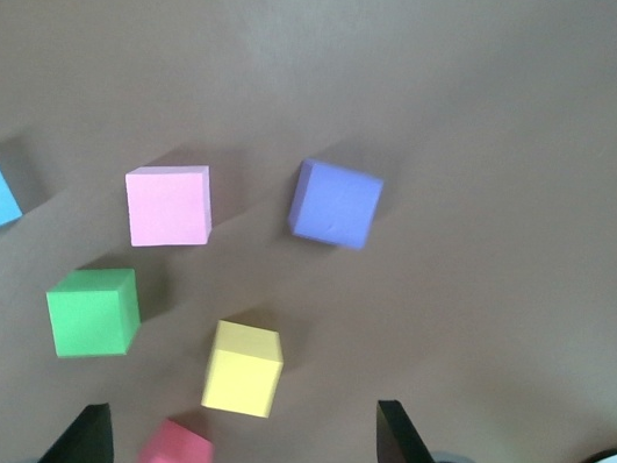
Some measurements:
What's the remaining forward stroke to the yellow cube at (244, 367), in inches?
About 9.2 inches, forward only.
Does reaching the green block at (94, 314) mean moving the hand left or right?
Left, judging by the image.
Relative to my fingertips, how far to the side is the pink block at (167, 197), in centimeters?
Best guess: 7.3 centimeters to the left.
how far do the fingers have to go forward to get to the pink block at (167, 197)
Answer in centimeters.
Estimated 20.8 centimeters.
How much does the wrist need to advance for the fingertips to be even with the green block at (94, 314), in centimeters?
About 21.7 centimeters, forward only.
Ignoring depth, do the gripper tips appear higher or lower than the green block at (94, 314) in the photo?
The gripper tips are lower in the photo.
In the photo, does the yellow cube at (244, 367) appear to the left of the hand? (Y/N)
Y
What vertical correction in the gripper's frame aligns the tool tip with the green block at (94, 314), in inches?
You'd move 0.9 inches down.
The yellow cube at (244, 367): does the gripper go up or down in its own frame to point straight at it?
The gripper should go down.
